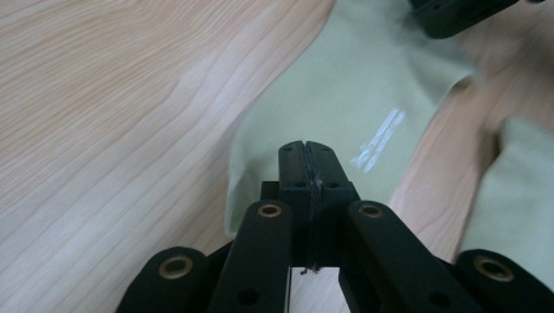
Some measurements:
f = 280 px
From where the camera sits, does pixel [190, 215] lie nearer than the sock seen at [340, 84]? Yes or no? yes
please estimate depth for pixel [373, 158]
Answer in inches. approximately 5.6 inches
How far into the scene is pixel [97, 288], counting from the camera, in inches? approximately 4.0 inches
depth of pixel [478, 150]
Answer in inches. approximately 6.2 inches
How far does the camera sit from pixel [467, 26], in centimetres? approximately 15.0 centimetres
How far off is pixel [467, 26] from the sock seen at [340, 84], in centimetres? approximately 7.3 centimetres
